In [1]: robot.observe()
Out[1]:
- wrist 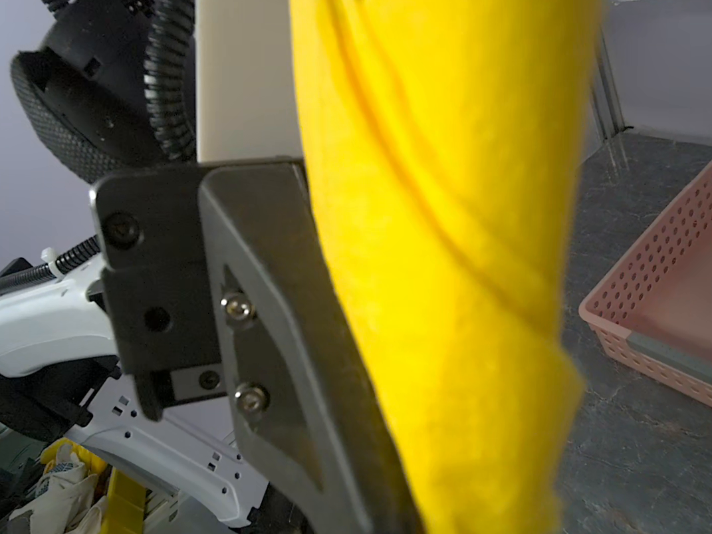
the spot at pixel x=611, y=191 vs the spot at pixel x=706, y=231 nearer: spot at pixel x=706, y=231
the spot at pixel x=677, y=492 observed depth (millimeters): 393
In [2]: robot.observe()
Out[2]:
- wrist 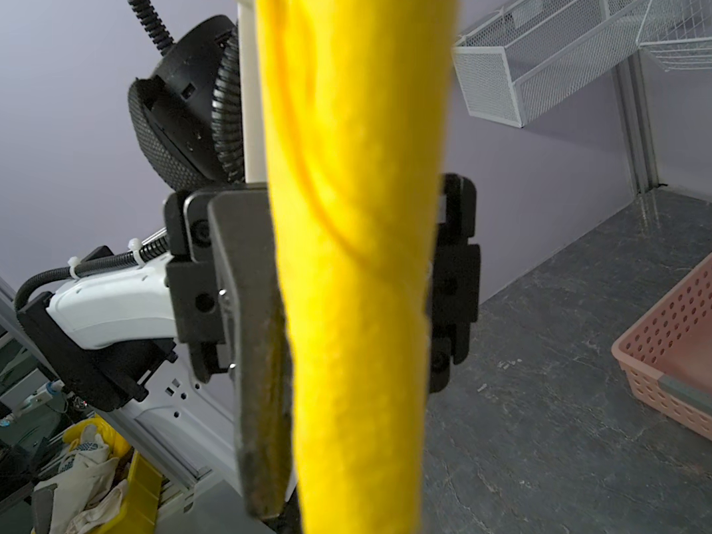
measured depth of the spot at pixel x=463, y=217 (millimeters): 153
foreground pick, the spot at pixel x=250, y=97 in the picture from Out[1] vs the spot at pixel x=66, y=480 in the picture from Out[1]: spot at pixel x=250, y=97 in the picture from Out[1]
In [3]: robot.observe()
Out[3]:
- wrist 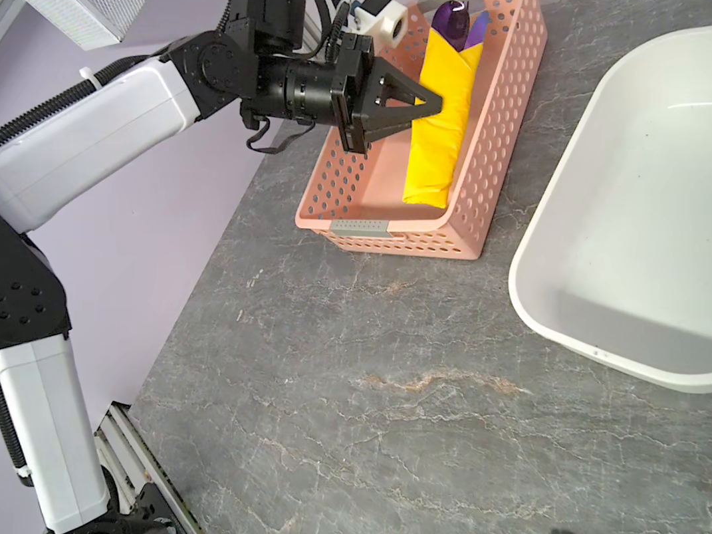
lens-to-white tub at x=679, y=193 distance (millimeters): 359
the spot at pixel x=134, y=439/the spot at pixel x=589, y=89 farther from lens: spot at pixel x=134, y=439
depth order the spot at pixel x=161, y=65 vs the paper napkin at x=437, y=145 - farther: paper napkin at x=437, y=145
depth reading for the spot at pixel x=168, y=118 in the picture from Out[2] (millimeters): 200
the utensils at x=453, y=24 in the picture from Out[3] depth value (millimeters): 499
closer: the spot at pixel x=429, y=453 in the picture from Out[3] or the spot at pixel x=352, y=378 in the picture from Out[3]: spot at pixel x=429, y=453 in the picture from Out[3]
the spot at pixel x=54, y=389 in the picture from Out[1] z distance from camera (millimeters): 363
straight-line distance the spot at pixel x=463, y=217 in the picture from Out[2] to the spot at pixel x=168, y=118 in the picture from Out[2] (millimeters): 135
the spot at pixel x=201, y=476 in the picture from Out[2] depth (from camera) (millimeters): 823
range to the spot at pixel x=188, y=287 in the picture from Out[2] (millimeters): 148
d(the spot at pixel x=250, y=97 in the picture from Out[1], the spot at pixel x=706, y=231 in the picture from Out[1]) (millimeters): 629
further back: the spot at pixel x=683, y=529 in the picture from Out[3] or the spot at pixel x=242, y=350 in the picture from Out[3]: spot at pixel x=242, y=350 in the picture from Out[3]
